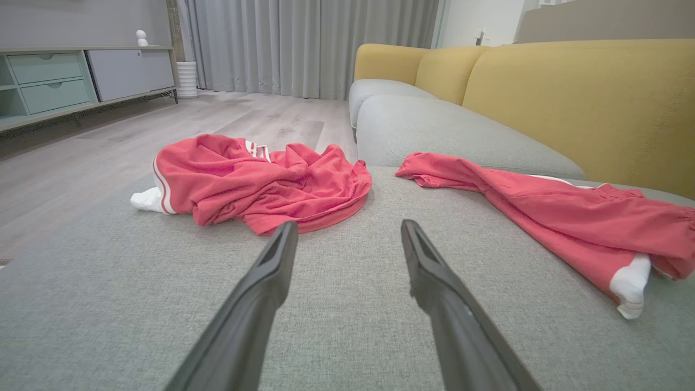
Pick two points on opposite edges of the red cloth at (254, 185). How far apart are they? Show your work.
True size ≈ 22.8 cm
Opposite edges: (157, 177), (366, 195)
Size in the image = √((366 − 157)² + (195 − 177)²) = 210 px
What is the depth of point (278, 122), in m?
2.230
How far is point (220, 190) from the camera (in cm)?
25.2
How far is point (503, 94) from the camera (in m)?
1.183
